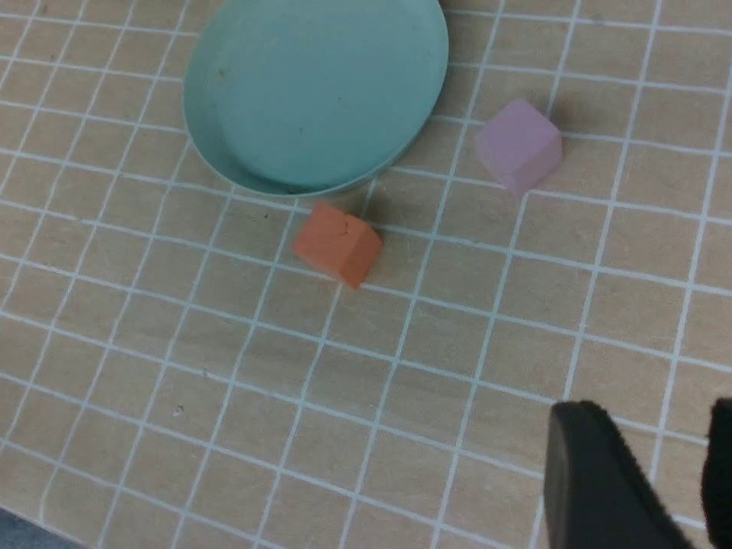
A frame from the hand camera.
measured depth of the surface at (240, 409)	41.8 cm
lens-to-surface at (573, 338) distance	37.4 cm
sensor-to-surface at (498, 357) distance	38.3 cm
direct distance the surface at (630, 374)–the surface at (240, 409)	22.4 cm
